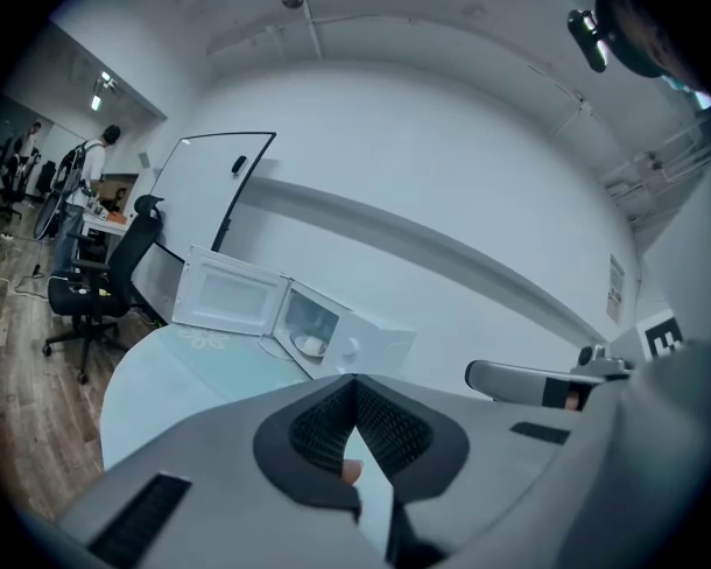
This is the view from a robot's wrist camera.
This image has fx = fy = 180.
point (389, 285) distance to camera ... 101 cm
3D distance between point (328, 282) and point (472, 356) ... 102 cm
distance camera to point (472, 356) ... 94 cm
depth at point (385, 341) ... 41 cm
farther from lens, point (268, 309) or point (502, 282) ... point (502, 282)
